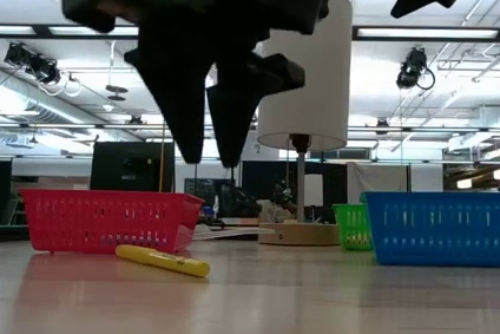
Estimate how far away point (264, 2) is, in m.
0.228
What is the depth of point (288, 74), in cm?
31.5
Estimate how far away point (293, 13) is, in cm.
24.2
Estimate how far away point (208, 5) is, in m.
0.243
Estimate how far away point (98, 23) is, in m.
0.231
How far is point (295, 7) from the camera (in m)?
0.235
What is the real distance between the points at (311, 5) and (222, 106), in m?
0.103
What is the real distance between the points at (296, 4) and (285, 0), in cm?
1.0
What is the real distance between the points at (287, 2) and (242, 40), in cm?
7.2
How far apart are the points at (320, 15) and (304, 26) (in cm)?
1.5
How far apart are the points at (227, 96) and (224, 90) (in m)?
0.006
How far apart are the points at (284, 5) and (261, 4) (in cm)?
2.1
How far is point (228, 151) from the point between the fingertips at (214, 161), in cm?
2.0
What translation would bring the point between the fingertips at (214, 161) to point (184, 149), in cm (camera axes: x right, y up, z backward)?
-1.6, 0.7, 1.7
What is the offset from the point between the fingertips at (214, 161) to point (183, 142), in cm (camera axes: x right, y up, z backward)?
-1.6, 1.2, 1.8
